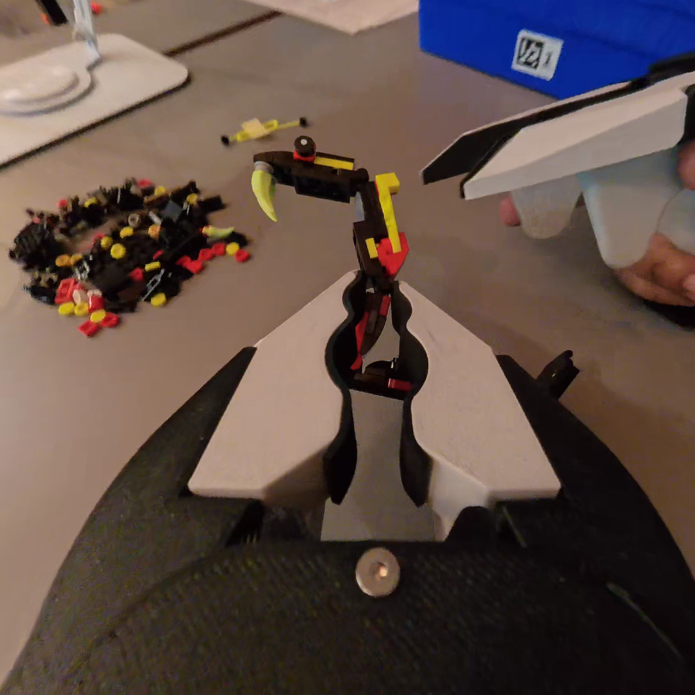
[INFO] farther item, the surface at (396, 42) vs the surface at (188, 408): surface at (396, 42)
[INFO] the surface at (159, 338) distance from viewpoint (m): 0.22
[INFO] the surface at (190, 65) to the surface at (159, 338) straight line (m): 0.34
[INFO] the surface at (451, 10) depth value (m): 0.32
[INFO] front-most of the surface at (61, 143), the surface at (178, 340): surface at (178, 340)
